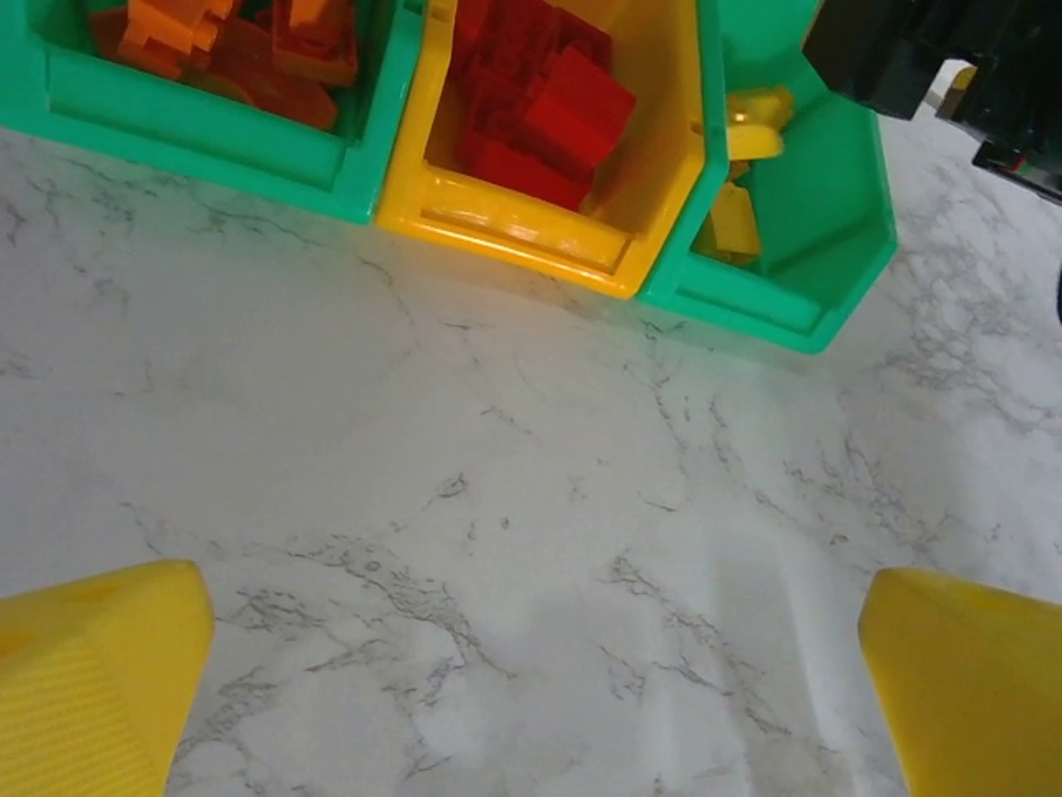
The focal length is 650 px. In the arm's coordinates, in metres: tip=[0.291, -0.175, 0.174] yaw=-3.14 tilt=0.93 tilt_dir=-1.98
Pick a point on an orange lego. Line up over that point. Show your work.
Orange lego: pixel (311, 50)
Spot straight below the gripper: (320, 597)
Gap right in the image ≈ -0.033 m
Gap up in the image ≈ 0.200 m
Image right, in the arm's axes = (cos(yaw), sin(yaw)) = (cos(-3.14), sin(-3.14)) = (-1.000, -0.002)
Image up, in the arm's axes = (-sin(yaw), cos(yaw)) = (0.002, -1.000)
Move = gap right × image right + gap up × image up = -0.033 × (-1.000, -0.002) + 0.200 × (0.002, -1.000) = (0.033, -0.200) m
Goal = tip + move = (0.291, -0.175) + (0.033, -0.200) = (0.324, -0.375) m
Distance to move = √(0.033² + (-0.200)²) = 0.203 m
Lined up already (within 0.02 m)? 0.203 ≥ 0.02, so no
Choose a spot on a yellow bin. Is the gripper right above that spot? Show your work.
Yellow bin: pixel (603, 248)
Spot straight below the gripper: (320, 597)
Gap right in the image ≈ 0.094 m
Gap up in the image ≈ 0.145 m
Image right, in the arm's axes = (cos(yaw), sin(yaw)) = (cos(-3.14), sin(-3.14)) = (-1.000, -0.002)
Image up, in the arm's axes = (-sin(yaw), cos(yaw)) = (0.002, -1.000)
Move = gap right × image right + gap up × image up = 0.094 × (-1.000, -0.002) + 0.145 × (0.002, -1.000) = (-0.094, -0.145) m
Goal = tip + move = (0.291, -0.175) + (-0.094, -0.145) = (0.197, -0.320) m
Distance to move = √((-0.094)² + (-0.145)²) = 0.173 m
Lined up (within 0.02 m)? 0.173 ≥ 0.02, so no
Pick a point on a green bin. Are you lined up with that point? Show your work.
Green bin: pixel (63, 95)
Spot straight below the gripper: (320, 597)
Gap right in the image ≈ -0.103 m
Gap up in the image ≈ 0.149 m
Image right, in the arm's axes = (cos(yaw), sin(yaw)) = (cos(-3.14), sin(-3.14)) = (-1.000, -0.002)
Image up, in the arm's axes = (-sin(yaw), cos(yaw)) = (0.002, -1.000)
Move = gap right × image right + gap up × image up = -0.103 × (-1.000, -0.002) + 0.149 × (0.002, -1.000) = (0.103, -0.149) m
Goal = tip + move = (0.291, -0.175) + (0.103, -0.149) = (0.394, -0.324) m
Distance to move = √(0.103² + (-0.149)²) = 0.181 m
Lined up (within 0.02 m)? 0.181 ≥ 0.02, so no
